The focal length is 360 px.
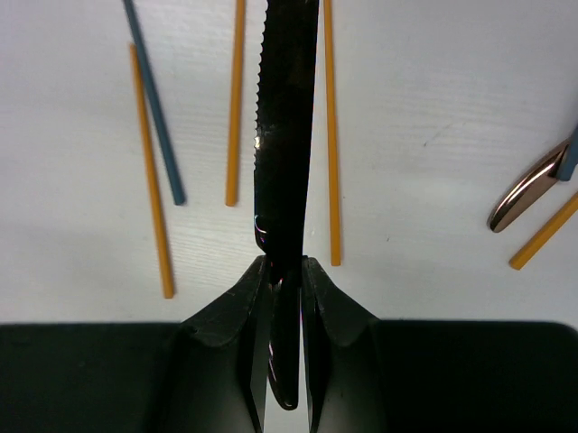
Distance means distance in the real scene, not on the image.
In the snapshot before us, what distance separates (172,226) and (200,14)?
0.147 m

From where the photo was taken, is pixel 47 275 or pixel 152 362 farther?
pixel 47 275

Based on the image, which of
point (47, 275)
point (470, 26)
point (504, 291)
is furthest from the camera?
point (47, 275)

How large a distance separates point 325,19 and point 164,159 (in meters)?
0.141

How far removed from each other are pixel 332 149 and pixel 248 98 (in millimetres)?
65

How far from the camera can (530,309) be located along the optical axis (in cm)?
24.9

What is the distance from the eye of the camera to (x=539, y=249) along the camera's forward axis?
0.237 m

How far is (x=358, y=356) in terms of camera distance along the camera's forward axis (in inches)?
1.62

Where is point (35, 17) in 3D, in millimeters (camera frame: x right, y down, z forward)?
(-172, -136, 242)

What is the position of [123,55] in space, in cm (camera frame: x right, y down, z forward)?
(-11.1, -10.9, 24.1)

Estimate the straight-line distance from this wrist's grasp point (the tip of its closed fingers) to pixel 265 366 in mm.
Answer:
48

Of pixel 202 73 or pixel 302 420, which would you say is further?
pixel 302 420

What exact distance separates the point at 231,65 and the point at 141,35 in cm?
6.4

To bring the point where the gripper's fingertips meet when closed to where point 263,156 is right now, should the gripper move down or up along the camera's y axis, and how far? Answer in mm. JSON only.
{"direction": "up", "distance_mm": 40}

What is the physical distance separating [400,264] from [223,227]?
0.429ft

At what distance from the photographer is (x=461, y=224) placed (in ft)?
0.788

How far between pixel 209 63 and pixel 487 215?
0.211 metres

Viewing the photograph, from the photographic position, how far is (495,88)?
0.711 ft

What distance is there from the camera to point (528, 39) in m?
0.208

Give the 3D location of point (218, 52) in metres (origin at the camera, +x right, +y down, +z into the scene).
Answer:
(-0.045, -0.107, 0.233)

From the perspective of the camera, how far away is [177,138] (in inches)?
9.87

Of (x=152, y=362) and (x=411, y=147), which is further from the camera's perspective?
(x=411, y=147)

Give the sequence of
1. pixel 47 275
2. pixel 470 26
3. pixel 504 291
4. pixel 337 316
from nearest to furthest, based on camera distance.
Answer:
1. pixel 337 316
2. pixel 470 26
3. pixel 504 291
4. pixel 47 275

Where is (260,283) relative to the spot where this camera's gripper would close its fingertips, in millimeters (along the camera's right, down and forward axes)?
(-8, 0, -41)

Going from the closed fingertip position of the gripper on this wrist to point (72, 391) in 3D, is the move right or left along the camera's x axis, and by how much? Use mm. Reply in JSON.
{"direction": "left", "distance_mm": 18}

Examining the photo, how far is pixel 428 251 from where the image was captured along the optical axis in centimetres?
24.8

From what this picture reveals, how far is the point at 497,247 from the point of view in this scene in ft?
0.791
